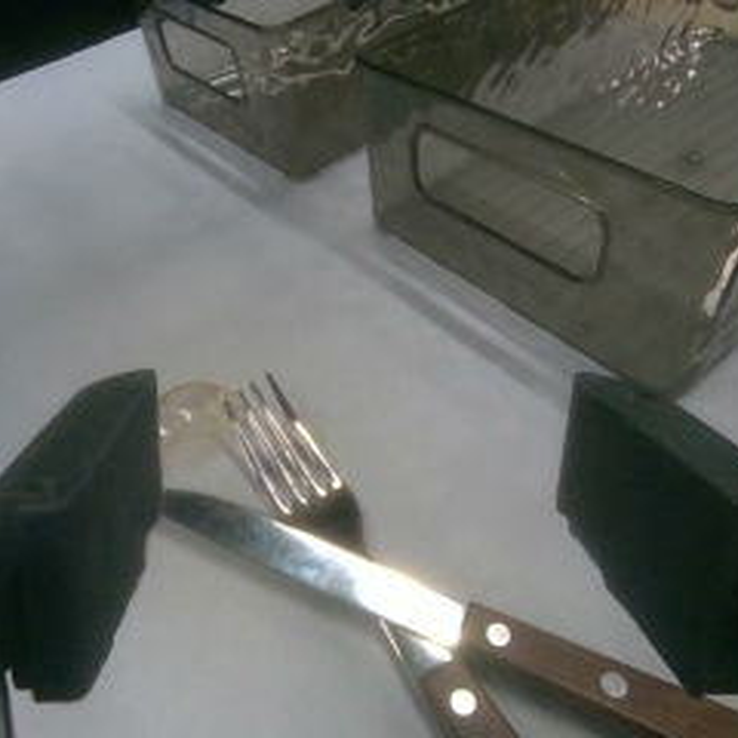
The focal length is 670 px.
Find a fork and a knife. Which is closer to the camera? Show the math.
Fork: pixel (309, 496), depth ≈ 21.2 cm
Knife: pixel (610, 690), depth ≈ 15.4 cm
Depths: 15.4 < 21.2
Closer: knife
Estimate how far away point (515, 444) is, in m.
0.216
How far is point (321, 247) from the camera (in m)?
0.300
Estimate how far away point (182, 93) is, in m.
0.390
